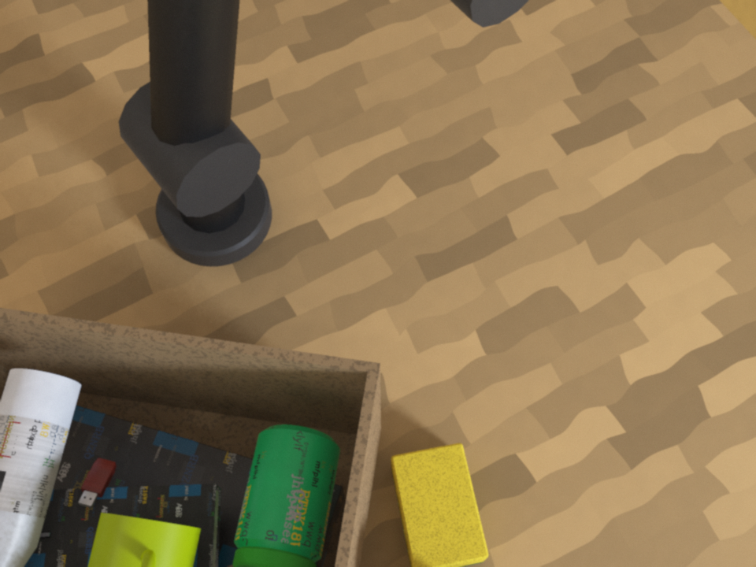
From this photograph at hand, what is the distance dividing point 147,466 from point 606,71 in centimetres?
74.5

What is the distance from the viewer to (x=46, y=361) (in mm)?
818

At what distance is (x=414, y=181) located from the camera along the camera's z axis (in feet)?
3.364

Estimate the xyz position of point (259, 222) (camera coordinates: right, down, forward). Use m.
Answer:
(-0.136, -0.070, 0.963)

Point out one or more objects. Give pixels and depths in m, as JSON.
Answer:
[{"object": "USB stick", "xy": [97, 481], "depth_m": 0.734}]

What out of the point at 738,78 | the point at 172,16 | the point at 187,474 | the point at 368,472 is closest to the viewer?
the point at 172,16

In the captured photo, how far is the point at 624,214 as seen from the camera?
1005mm

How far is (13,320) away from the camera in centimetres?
71.5

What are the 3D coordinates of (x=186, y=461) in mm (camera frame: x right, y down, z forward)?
(-189, 176, 829)

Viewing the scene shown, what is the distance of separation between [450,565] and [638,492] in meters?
0.217

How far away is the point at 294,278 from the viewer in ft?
3.190

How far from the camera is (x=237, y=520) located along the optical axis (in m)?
0.805

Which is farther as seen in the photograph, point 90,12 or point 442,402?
point 90,12

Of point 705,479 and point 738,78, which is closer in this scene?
point 705,479

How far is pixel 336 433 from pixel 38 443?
31.1 centimetres

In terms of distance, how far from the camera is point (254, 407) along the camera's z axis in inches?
33.69

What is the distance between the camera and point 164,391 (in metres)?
0.855

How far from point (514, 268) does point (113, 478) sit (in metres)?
0.491
